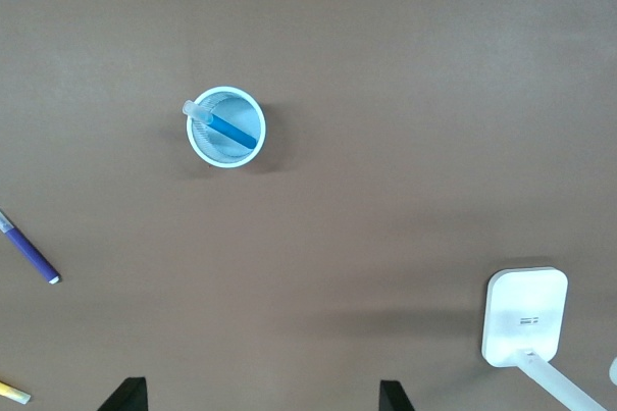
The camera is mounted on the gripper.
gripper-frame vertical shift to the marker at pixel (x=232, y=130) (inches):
6.5 up
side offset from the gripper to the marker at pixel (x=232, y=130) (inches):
2.4 left
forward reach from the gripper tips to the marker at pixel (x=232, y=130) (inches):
13.6
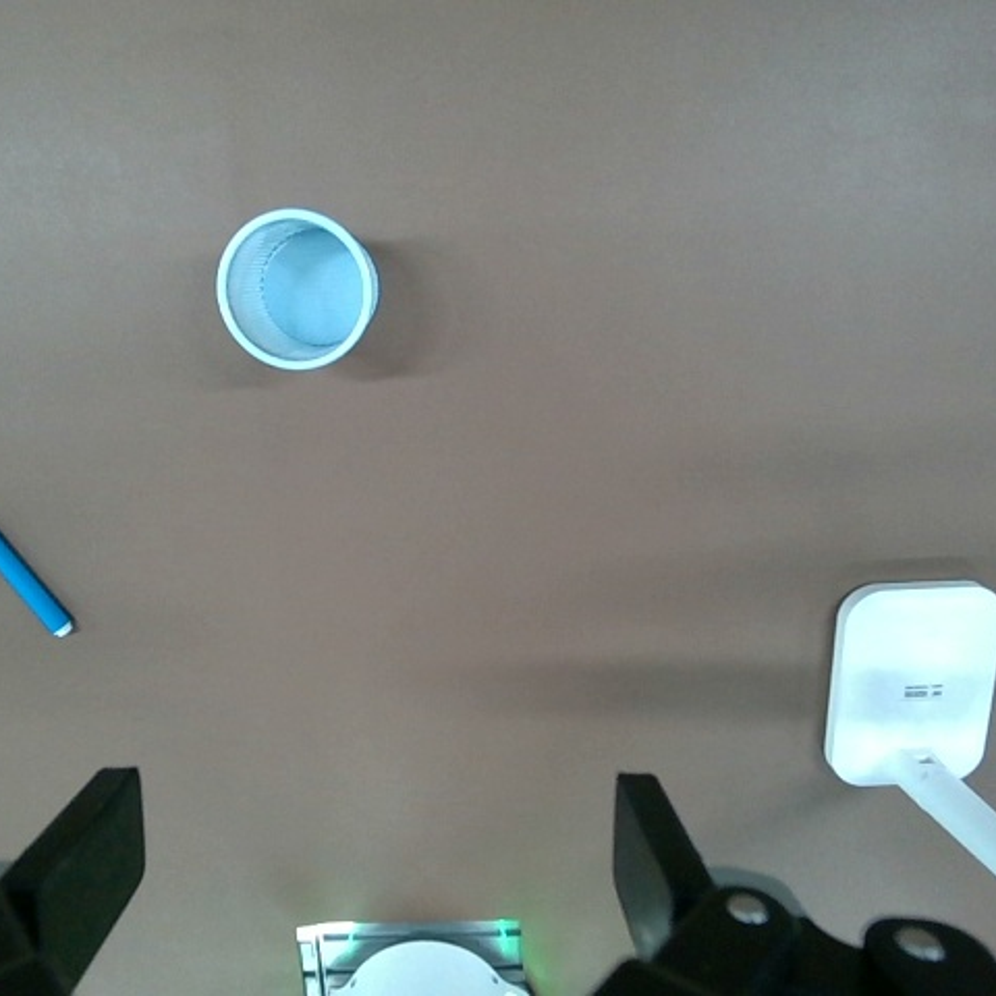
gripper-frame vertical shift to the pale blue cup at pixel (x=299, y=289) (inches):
6.2 up
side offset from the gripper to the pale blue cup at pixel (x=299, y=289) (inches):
3.2 left
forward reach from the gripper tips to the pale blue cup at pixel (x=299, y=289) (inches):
16.0
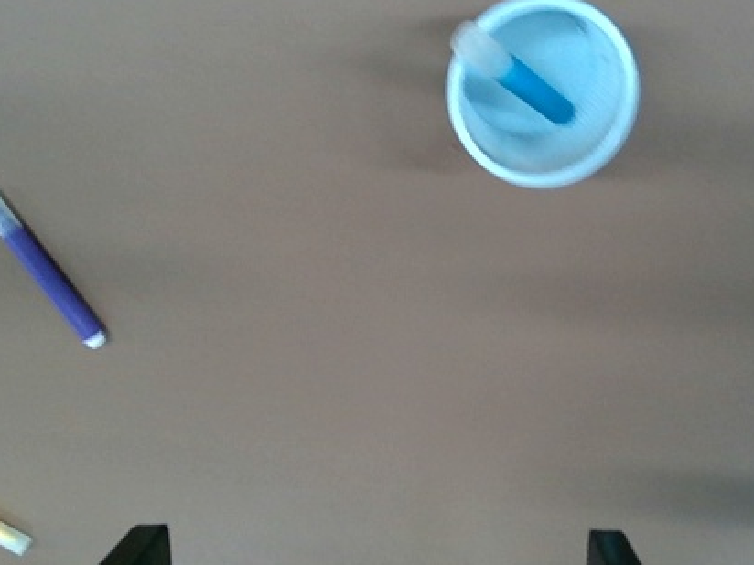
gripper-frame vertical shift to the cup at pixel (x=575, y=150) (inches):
4.3 up
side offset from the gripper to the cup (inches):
3.6 right
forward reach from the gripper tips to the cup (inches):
9.2
